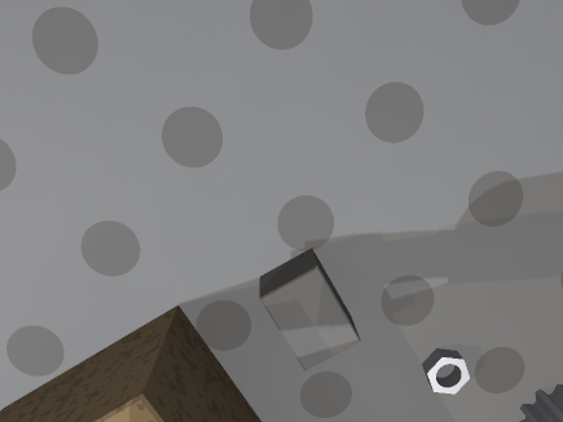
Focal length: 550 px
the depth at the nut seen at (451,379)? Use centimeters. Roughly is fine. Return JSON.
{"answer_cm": 18}
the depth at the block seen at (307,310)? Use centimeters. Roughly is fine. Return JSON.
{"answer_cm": 16}
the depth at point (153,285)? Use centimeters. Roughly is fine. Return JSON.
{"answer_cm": 17}
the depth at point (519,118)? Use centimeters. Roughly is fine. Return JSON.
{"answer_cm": 17}
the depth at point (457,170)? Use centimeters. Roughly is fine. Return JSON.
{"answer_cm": 17}
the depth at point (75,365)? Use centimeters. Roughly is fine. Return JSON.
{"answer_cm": 18}
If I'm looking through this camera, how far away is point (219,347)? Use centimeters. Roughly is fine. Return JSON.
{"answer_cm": 18}
